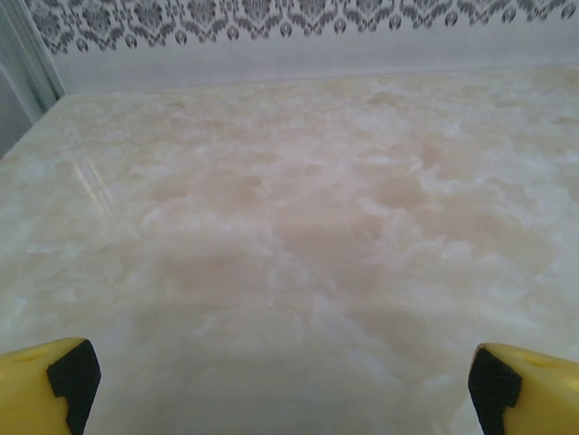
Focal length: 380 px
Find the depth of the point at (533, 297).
20.3 cm or so.
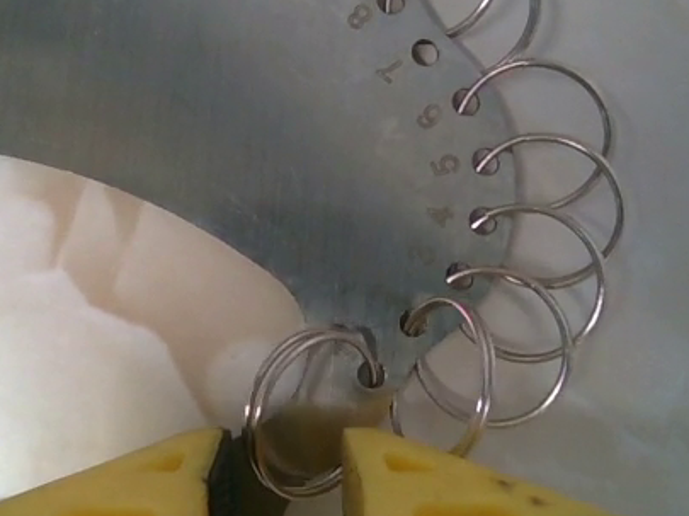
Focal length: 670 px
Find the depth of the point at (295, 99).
10.2 cm or so.
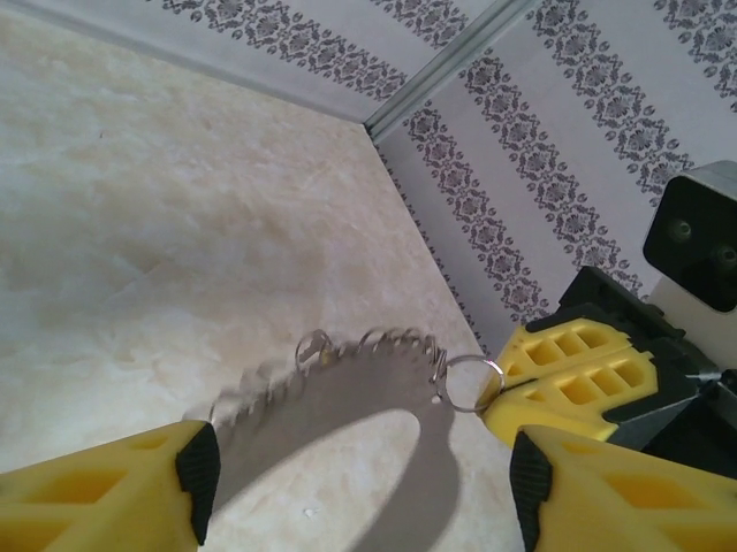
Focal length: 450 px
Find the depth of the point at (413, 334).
60.5 cm or so.
